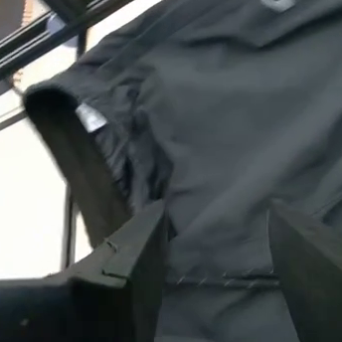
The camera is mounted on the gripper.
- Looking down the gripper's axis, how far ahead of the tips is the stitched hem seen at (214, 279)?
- 8.5 centimeters
